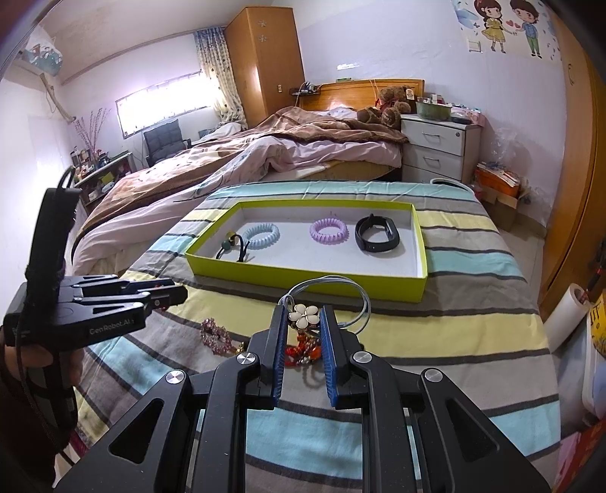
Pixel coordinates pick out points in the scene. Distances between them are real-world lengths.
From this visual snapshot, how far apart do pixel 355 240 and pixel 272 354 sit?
23.9cm

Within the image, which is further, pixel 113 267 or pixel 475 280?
pixel 113 267

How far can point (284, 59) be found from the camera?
73.93 inches

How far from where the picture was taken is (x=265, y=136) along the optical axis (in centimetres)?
89.8

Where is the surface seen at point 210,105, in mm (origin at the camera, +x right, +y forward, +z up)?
(-1172, 2412, 1924)

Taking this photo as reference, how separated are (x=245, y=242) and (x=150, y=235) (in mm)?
532

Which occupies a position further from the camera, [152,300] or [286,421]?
[152,300]

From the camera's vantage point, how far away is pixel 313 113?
5.917ft

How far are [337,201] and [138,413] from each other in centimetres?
33.0

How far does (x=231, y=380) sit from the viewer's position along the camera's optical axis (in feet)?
0.205

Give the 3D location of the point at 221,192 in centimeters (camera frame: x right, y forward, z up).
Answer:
(-19.4, 52.7, 15.0)

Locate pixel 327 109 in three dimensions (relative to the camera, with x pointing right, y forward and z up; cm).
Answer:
(26.1, 199.0, 143.8)

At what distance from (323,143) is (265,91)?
1590 millimetres

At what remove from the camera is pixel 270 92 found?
6.655ft

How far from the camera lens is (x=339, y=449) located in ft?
0.379

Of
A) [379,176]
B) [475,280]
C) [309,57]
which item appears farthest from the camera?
[309,57]

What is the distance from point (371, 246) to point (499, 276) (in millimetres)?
168

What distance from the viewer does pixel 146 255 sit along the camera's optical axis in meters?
0.351

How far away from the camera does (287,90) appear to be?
6.858ft

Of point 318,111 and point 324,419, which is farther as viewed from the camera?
point 318,111

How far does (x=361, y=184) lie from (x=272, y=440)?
0.435 metres

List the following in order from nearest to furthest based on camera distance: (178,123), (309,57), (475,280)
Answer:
(475,280) < (309,57) < (178,123)

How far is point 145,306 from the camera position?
14.8 centimetres
